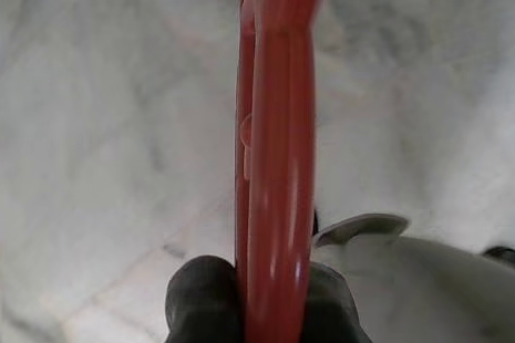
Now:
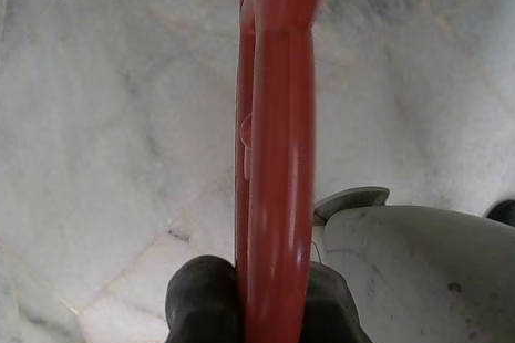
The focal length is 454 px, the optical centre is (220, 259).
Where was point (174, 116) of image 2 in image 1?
[181, 132]
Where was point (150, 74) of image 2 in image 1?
[160, 88]
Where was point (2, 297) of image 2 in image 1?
out of view
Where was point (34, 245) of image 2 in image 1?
[25, 247]
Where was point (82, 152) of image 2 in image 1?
[84, 158]
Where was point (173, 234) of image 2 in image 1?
[168, 249]
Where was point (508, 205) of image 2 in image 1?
[499, 252]
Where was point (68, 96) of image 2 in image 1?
[74, 101]
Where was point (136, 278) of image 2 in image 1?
[127, 290]
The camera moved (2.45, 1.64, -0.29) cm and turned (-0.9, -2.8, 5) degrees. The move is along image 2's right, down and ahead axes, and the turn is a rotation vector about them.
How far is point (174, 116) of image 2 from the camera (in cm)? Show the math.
In image 1: (181, 132)
Lens distortion: small
With the camera's turn undone = (181, 132) rotated by (0.9, 2.8, -5) degrees = (192, 128)
Disparity in x = 192 - 174 = 18 px
Pixels from centre = 192 - 220 = -28 px
Depth = (focal length × move right - pixels from centre × move ahead) / disparity = (454 × 2.45 - (-28) × (-0.29)) / 18 = (1112.3 - 8.12) / 18 = 1104.18 / 18 = 61.3 cm
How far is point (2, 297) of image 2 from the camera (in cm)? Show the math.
In image 1: out of view, so can't triangulate
Depth by eye ≈ 70.3 cm
